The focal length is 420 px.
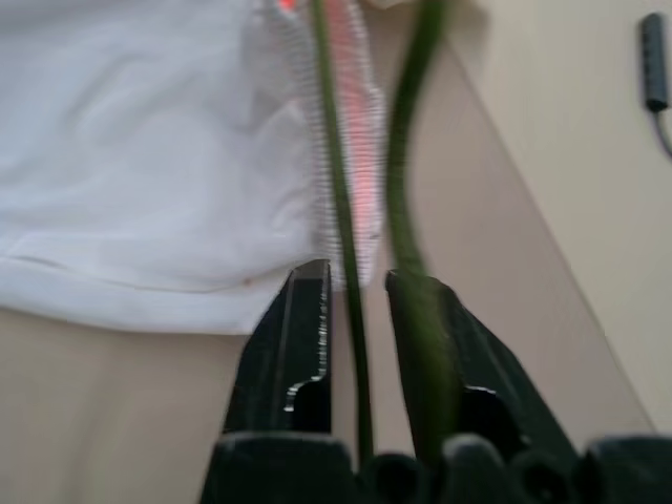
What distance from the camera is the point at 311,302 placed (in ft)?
0.249

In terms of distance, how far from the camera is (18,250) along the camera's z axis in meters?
0.187

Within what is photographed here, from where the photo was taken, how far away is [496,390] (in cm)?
6.4

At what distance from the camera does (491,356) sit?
6.9 centimetres

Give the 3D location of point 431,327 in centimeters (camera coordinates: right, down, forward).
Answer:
(1.7, 1.3, 7.2)

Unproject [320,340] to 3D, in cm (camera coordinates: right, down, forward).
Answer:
(-0.2, 1.5, 6.8)

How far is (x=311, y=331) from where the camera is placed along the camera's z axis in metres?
0.070

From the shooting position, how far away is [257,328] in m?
0.072

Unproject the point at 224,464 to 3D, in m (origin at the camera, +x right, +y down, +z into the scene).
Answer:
(-0.014, 0.027, 0.052)

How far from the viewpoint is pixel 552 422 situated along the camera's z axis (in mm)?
62

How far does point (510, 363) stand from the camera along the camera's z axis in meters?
0.069

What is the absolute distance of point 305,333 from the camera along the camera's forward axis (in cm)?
6.9
